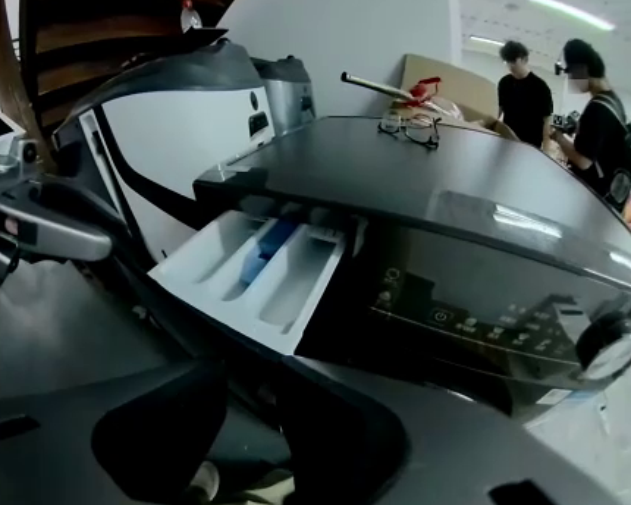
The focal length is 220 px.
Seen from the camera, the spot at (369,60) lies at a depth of 112.6 cm.
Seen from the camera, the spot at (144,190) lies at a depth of 42.8 cm.
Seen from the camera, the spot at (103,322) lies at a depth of 93.8 cm.
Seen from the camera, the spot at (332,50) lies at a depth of 111.8 cm.
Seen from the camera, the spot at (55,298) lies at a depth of 97.0 cm.
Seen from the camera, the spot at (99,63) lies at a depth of 62.6 cm.
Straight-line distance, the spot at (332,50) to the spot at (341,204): 153.6 cm.
